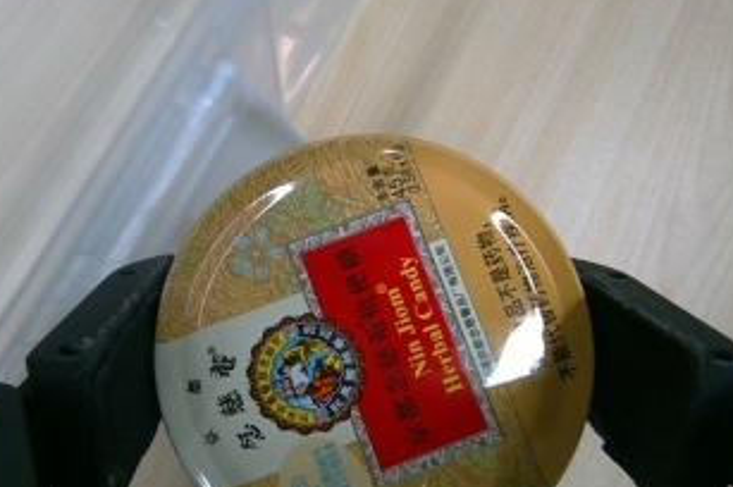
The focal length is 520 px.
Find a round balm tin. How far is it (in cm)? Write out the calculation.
Pixel: (376, 330)
Opposite edges: (158, 337), (590, 337)
Size in pixels = 590 - 158 = 432 px
True size ≈ 6.7 cm
Depth = focal length × true size / size in pixels = 520 × 6.7 / 432 = 8.1 cm
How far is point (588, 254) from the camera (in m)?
0.199
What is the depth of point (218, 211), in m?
0.081
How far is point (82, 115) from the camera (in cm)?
21.1
